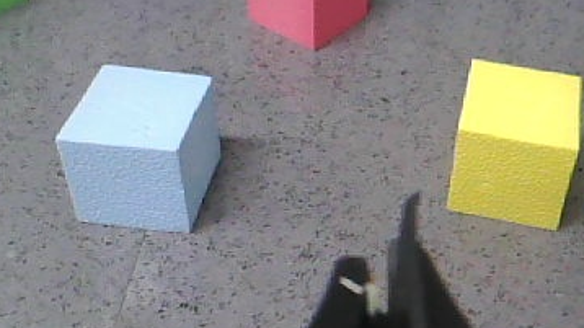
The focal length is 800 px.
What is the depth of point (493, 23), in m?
0.58
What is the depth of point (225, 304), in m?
0.39
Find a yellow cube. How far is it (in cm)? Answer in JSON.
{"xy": [522, 113], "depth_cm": 41.0}
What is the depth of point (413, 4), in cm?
60.2
